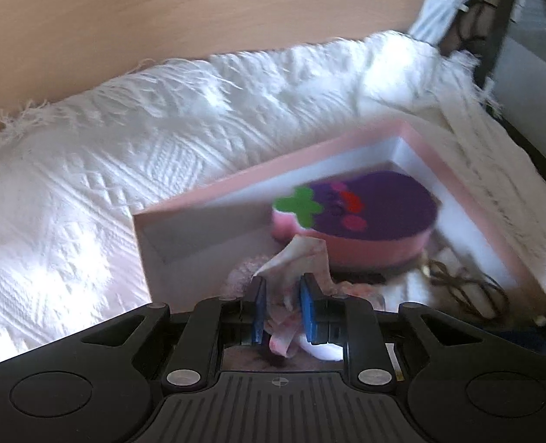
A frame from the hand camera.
> whats closer to the camera pixel (257, 75) or the pink-and-white cloth located at (300, 262)
Answer in JSON.
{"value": "pink-and-white cloth located at (300, 262)"}
> Please report the distance between the lens and pixel (70, 8). (Unit: m) Answer in JSON.
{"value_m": 0.15}
> Pixel (171, 38) — depth in m? Answer in JSON.
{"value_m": 0.21}
> Do you think pixel (389, 15) or pixel (189, 196) is closer to the camera? Answer in JSON.
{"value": "pixel (189, 196)"}
> How far does pixel (215, 250) lie from the point of view of this shot in m? Answer in JSON.
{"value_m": 0.24}
> Tell me how far it is between the pink-and-white cloth located at (300, 262) and pixel (215, 250). (Unit: m) Answer in JSON.
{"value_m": 0.10}
> Distance from pixel (70, 8) to pixel (325, 146) in m? Answer in JSON.
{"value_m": 0.20}
> I'd like the distance from the camera to pixel (325, 146). (Unit: m) Answer in JSON.
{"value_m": 0.20}
